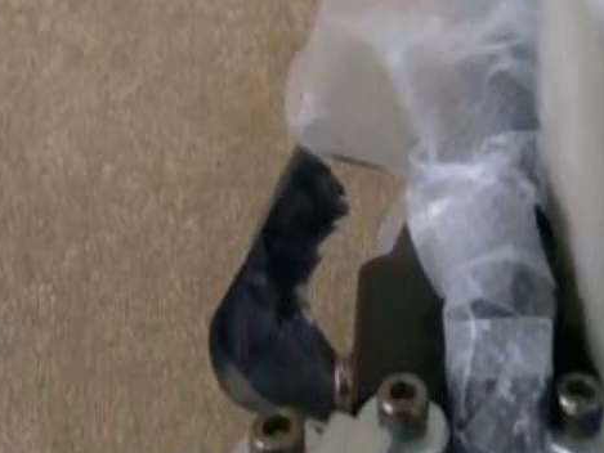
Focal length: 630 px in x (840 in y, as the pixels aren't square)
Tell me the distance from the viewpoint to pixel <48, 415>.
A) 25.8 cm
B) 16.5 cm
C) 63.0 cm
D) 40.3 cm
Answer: D) 40.3 cm
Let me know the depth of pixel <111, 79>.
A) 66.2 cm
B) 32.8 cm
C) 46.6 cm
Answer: C) 46.6 cm
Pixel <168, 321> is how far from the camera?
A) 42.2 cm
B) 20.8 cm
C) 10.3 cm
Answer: A) 42.2 cm
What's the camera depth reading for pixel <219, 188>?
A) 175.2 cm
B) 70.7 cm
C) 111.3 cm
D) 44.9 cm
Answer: D) 44.9 cm
